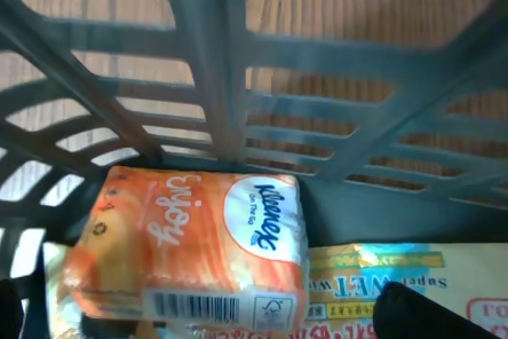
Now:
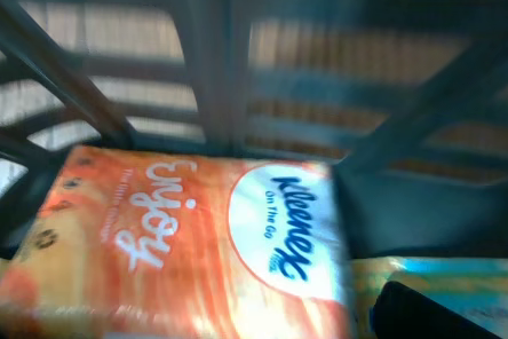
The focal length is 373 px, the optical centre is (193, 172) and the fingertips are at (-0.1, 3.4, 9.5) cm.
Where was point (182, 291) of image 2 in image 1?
[194, 259]
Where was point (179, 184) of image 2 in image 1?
[189, 191]
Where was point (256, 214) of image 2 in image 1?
[243, 209]
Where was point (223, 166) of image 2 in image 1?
[219, 178]
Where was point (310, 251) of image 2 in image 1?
[278, 232]
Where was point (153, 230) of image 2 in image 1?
[173, 221]
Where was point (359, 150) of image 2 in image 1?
[326, 167]
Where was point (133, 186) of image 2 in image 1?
[157, 192]
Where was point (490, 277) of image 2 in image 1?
[423, 256]
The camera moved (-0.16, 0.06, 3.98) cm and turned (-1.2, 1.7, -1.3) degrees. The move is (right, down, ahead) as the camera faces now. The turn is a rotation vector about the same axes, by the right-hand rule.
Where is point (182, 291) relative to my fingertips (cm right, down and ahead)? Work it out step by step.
Match in image 1: (194, 259)
Lens distortion: small
Without the rotation = (194, 259) rotated by (1.2, -1.7, 1.3) degrees = (181, 251)
Parallax in y = 251 - 291 = -40 px
Pixels from centre = 251 - 172 = 79 px
Depth = (focal length * move down - pixels from centre * move ahead) / parallax = (373 * 0.06 - 79 * 3.98) / (-40) = (22.38 - 314.42) / (-40) = -292.04 / (-40) = 7.3 cm
Right of the camera = (x - centre x) * depth / focal length = (182 - 193) * 7.3 / 373 = -0.2 cm
Down from the camera = (y - centre y) * depth / focal length = (291 - 172) * 7.3 / 373 = 2.3 cm
From the fingertips = (right, down, depth) - fingertips = (-0.2, 2.3, 7.3) - (-0.1, 3.4, 9.5) = (-0.1, -1.1, -2.2) cm
Between the fingers? no
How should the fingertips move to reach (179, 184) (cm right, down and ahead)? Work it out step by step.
Match in image 1: (189, 191)
Lens distortion: small
Without the rotation = (189, 191) rotated by (1.2, -1.7, 1.3) degrees = (178, 183)
Parallax in x = 178 - 179 = -1 px, too small to triangulate
Depth ≈ 8.9 cm
Right of the camera = (x - centre x) * depth / focal length = (179 - 193) * 8.9 / 373 = -0.3 cm
Down from the camera = (y - centre y) * depth / focal length = (184 - 172) * 8.9 / 373 = 0.3 cm
From the fingertips = (right, down, depth) - fingertips = (-0.3, 0.3, 8.9) - (-0.1, 3.4, 9.5) = (-0.2, -3.1, -0.6) cm
Between the fingers? no
